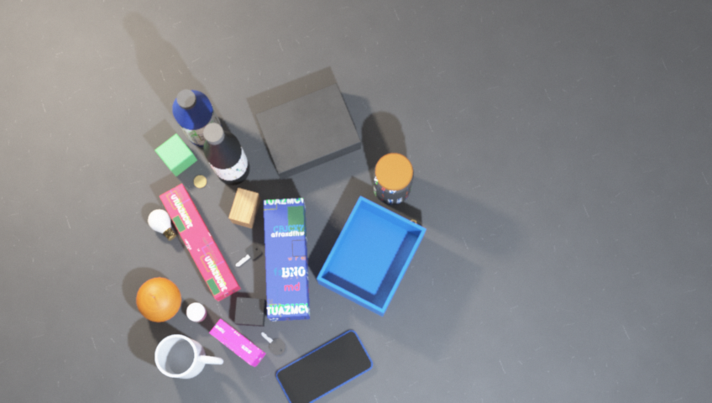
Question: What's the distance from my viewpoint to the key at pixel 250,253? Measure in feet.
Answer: 5.5 feet

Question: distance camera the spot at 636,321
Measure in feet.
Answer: 5.4 feet

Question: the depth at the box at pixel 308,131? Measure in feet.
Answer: 5.5 feet

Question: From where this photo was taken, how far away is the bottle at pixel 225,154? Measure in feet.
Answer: 5.1 feet

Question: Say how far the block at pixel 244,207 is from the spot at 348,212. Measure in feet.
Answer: 0.6 feet

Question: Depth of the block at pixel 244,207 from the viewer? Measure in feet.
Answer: 5.4 feet

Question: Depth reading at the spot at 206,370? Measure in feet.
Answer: 5.4 feet

